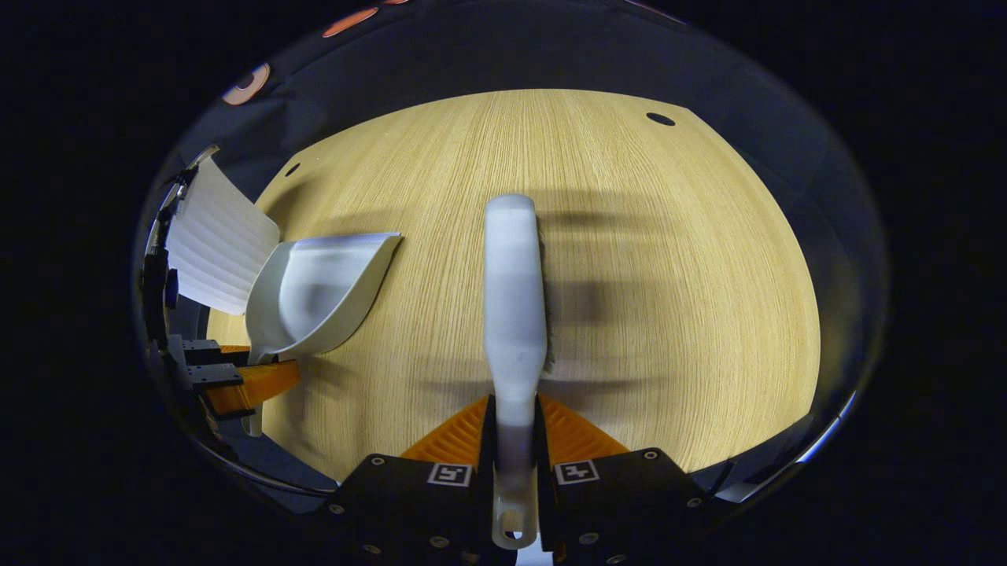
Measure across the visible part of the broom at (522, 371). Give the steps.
Actual size ~ 2.5 cm
Edge pixels: (490, 372), (541, 371)
Size in the image = sqrt((541 - 490)**2 + (372 - 371)**2) = 51 px
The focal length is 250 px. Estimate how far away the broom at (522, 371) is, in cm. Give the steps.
Distance from the camera = focal length * actual size / size in the image = 250 * 2.5 / 51 = 12.3 cm
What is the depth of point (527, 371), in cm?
11.2
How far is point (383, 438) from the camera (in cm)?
15.0
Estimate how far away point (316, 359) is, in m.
0.181
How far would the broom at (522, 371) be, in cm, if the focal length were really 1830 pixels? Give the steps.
Distance from the camera = focal length * actual size / size in the image = 1830 * 2.5 / 51 = 89.7 cm
